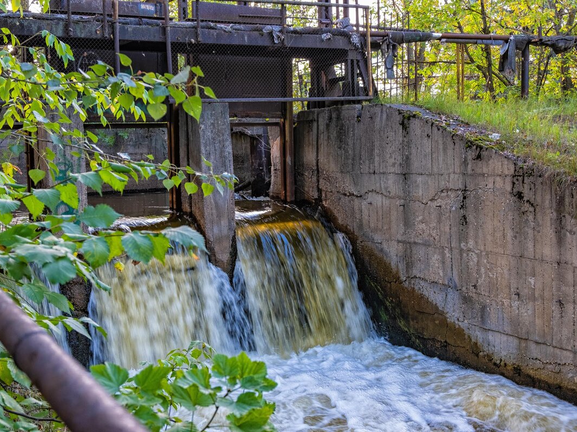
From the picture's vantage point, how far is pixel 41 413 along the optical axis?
80.5 inches

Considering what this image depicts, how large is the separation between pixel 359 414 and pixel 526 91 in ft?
25.1

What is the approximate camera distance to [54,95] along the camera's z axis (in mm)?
3093

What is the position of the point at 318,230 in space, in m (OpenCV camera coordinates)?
(0.50, 0.25, 9.23)

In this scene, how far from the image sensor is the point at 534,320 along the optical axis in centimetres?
638

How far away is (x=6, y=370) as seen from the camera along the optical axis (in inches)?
82.2

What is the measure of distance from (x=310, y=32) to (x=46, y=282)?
18.8ft

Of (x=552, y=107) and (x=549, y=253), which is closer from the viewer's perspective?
(x=549, y=253)

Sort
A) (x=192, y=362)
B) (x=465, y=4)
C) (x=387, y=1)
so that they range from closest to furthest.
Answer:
(x=192, y=362)
(x=465, y=4)
(x=387, y=1)

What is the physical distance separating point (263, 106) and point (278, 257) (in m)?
3.40

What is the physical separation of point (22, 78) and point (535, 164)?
5.42 m

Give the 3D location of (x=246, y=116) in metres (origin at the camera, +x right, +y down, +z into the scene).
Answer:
(-0.79, -1.86, 10.45)

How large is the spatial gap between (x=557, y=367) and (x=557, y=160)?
2.32 meters

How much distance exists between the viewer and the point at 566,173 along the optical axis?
6041 mm

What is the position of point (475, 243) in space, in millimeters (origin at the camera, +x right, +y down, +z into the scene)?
(2377, 347, 7038)

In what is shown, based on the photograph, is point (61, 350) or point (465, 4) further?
point (465, 4)

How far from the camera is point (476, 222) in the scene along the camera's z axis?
23.0 ft

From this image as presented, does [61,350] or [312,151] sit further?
[312,151]

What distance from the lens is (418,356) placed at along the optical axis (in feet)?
25.9

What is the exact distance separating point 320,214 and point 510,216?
3.93 m

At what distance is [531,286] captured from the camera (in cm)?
638

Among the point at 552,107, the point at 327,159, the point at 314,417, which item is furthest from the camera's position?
the point at 327,159

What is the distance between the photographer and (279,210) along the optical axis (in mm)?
10083
